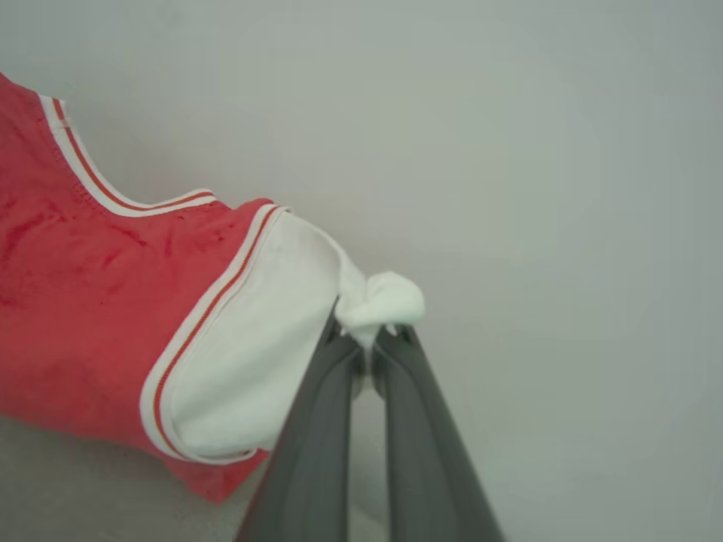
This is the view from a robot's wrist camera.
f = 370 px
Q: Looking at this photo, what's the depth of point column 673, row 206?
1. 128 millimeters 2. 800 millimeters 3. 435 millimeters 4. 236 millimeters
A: 4
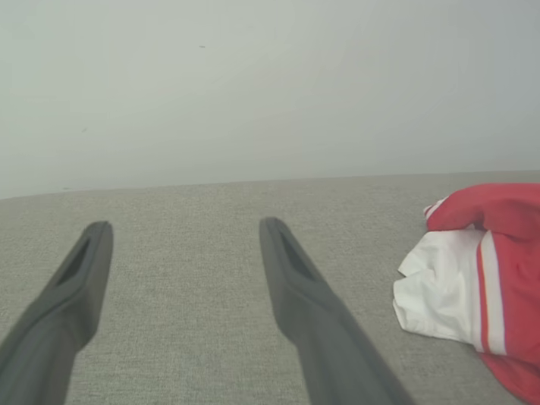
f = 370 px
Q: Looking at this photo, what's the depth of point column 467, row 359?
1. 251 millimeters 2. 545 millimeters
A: 1
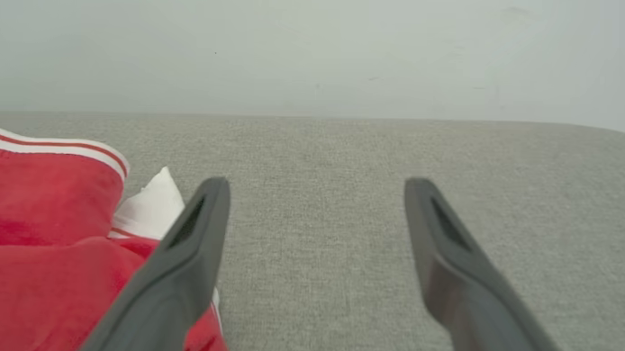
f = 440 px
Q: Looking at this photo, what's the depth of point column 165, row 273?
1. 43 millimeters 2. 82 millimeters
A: 2
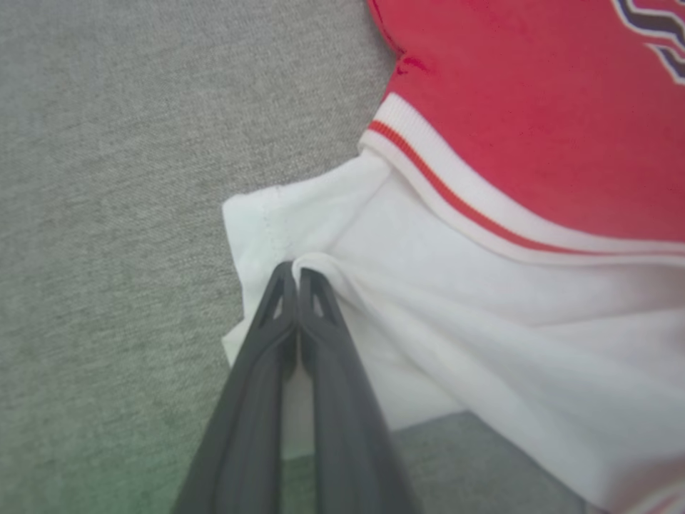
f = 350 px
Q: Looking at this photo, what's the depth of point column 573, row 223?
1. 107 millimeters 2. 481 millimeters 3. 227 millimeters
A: 1
